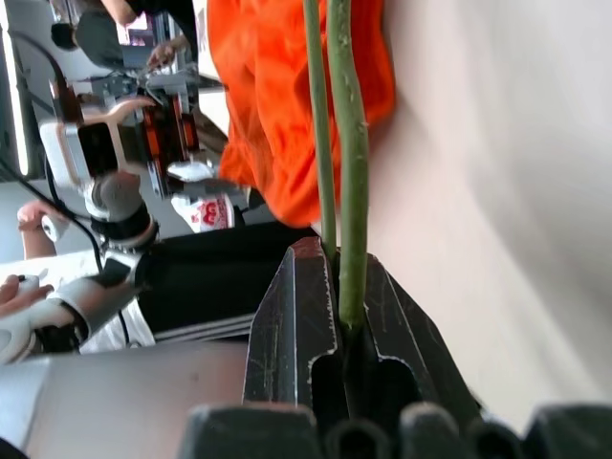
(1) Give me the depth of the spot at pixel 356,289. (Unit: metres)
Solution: 0.065 m or so.
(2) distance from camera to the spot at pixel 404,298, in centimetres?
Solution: Maybe 6.8 cm.
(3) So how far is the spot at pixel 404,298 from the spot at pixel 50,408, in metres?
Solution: Approximately 0.296 m.
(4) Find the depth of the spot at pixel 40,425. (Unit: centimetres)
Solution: Depth: 25.2 cm.
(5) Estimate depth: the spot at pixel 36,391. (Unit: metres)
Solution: Looks like 0.273 m.
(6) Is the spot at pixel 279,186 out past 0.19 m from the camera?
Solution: yes
